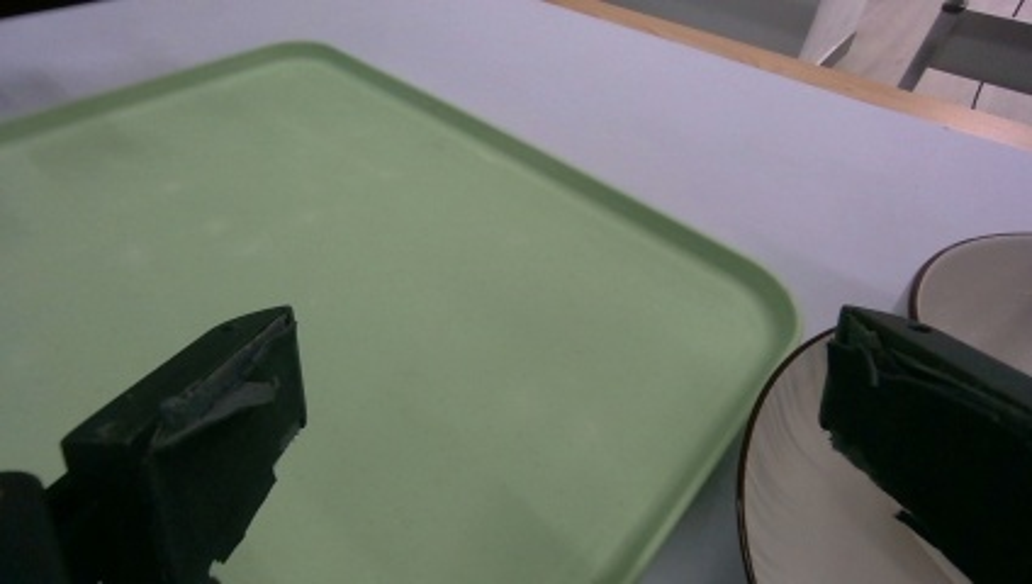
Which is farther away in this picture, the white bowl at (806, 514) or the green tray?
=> The green tray
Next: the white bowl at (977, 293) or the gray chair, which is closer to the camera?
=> The white bowl
